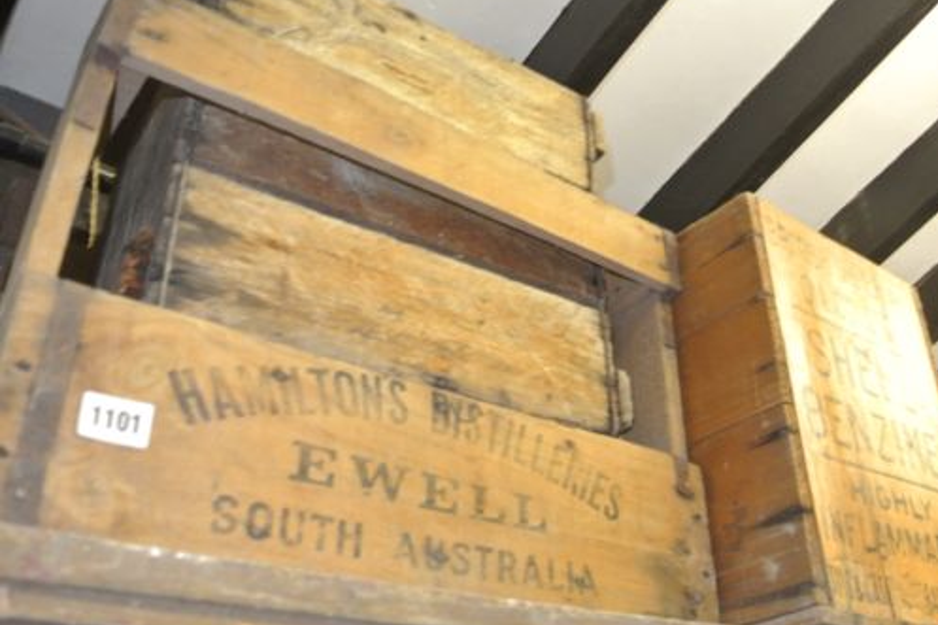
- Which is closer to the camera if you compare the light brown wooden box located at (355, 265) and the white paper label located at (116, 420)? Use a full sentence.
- Depth-wise, of the light brown wooden box located at (355, 265) and the white paper label located at (116, 420), the nearer is the white paper label.
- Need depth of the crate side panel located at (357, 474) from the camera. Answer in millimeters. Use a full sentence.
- The crate side panel located at (357, 474) has a depth from the camera of 1050 mm.
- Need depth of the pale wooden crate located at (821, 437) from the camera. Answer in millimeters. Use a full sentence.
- In this image, the depth of the pale wooden crate located at (821, 437) is roughly 1287 mm.
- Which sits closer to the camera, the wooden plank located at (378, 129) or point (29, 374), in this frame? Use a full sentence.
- Between the wooden plank located at (378, 129) and point (29, 374), the one more in the foreground is point (29, 374).
